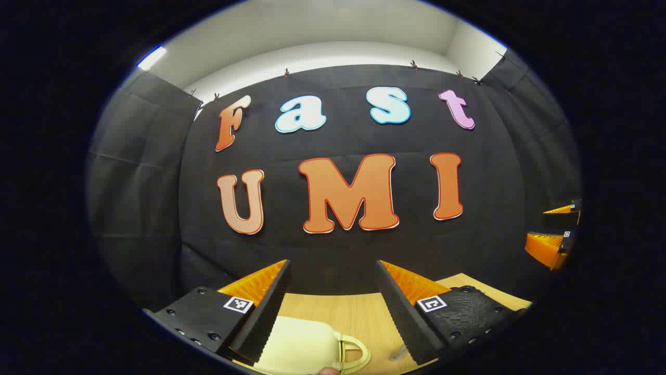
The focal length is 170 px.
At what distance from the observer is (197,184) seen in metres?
0.71

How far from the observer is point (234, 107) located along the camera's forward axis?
69.5 centimetres

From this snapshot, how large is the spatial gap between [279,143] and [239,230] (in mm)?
484

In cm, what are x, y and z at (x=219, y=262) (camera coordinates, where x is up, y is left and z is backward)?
(-45.8, 62.9, -69.1)

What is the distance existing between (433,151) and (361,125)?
337 millimetres

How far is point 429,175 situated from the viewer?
61.0 centimetres

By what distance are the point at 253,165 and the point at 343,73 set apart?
2.190ft

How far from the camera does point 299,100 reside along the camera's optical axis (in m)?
0.64

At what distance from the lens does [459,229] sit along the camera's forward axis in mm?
584

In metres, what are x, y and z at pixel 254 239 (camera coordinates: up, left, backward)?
(-0.246, 0.344, -0.644)

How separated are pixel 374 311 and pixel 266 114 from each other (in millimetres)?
1100

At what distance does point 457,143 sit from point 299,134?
28.22 inches

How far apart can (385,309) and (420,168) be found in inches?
27.15

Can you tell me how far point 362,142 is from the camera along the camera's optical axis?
2.024 ft

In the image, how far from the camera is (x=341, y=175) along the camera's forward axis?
61.4 cm

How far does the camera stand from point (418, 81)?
0.63 meters

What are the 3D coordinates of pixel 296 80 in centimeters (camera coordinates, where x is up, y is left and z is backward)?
(61.9, 17.8, -64.9)

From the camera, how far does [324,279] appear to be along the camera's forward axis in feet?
2.06
